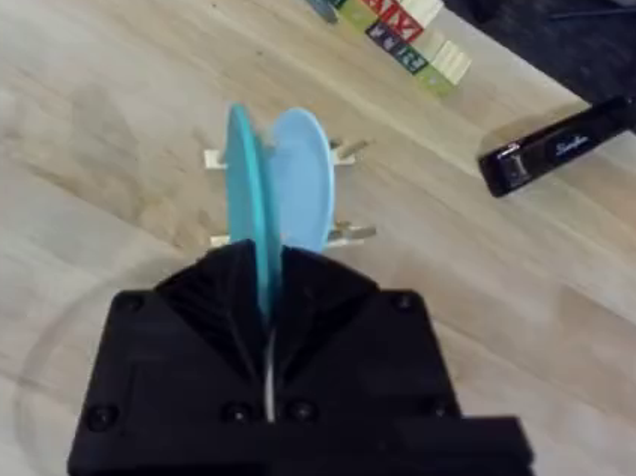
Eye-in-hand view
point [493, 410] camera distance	0.508 metres
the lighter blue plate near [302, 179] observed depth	0.364 metres
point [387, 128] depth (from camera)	0.493 metres
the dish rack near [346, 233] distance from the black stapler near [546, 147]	0.183 metres
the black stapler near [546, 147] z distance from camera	0.473 metres
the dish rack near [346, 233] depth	0.442 metres
